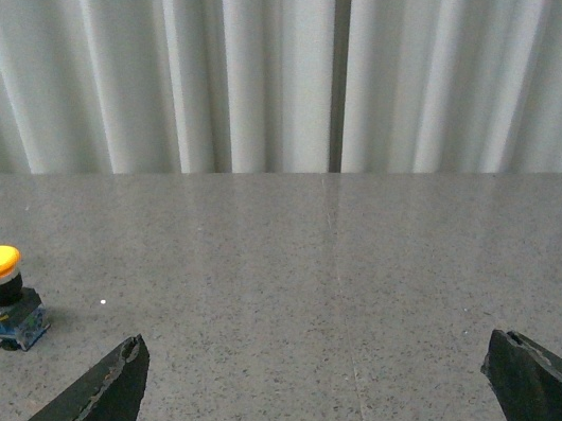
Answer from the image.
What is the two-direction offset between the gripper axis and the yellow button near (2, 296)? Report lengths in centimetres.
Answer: 20.7 cm left, 11.4 cm down.
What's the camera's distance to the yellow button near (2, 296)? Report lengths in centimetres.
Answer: ~31.0 cm.
